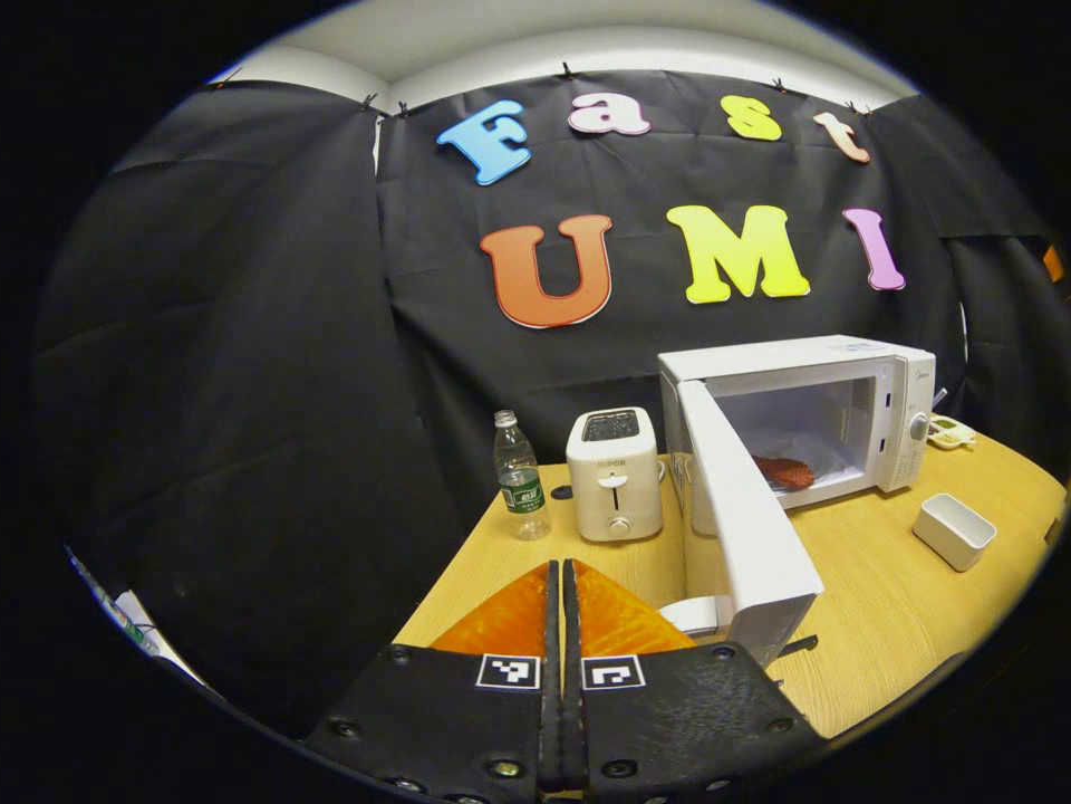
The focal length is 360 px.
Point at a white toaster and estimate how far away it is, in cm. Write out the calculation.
Location: (614, 470)
Edges: (570, 480), (659, 469)
Size in pixels = sqrt((659 - 570)^2 + (480 - 469)^2) = 90 px
Actual size: about 11.4 cm
Distance from the camera = focal length * actual size / size in pixels = 360 * 11.4 / 90 = 45.6 cm
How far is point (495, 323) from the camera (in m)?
0.761
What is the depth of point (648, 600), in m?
0.335
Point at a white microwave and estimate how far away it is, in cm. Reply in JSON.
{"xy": [798, 414], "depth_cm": 56.7}
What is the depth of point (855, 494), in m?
0.398
